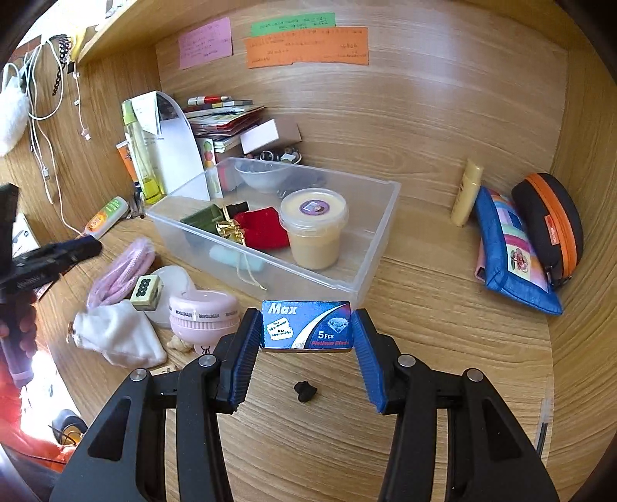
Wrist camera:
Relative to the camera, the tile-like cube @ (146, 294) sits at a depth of 18 centimeters.
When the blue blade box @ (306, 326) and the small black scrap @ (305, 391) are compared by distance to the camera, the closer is the blue blade box.
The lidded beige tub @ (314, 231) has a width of 6 centimeters.
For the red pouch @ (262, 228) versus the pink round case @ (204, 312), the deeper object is the red pouch.
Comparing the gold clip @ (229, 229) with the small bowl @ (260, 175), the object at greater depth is the small bowl.
